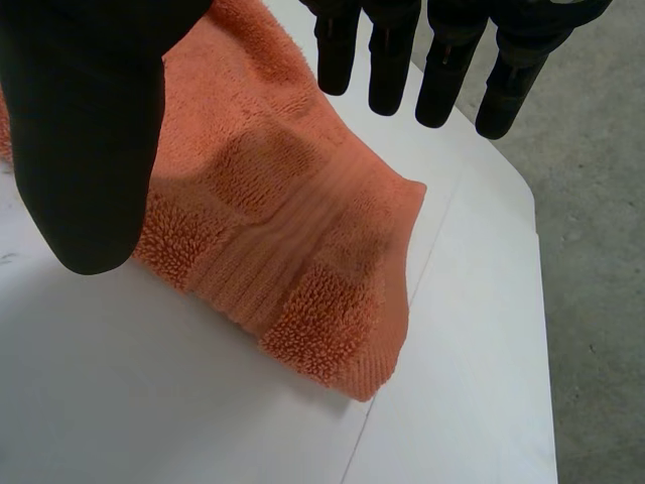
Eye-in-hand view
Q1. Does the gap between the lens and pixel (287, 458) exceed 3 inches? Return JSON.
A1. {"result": true}

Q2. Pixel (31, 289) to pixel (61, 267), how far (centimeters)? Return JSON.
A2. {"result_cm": 1.2}

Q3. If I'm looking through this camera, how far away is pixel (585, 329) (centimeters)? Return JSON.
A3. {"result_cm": 68.7}

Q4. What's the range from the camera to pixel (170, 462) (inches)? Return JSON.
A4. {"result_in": 4.7}

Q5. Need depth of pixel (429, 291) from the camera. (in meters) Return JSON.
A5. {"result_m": 0.255}

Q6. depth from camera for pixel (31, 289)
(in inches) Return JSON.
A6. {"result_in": 4.8}

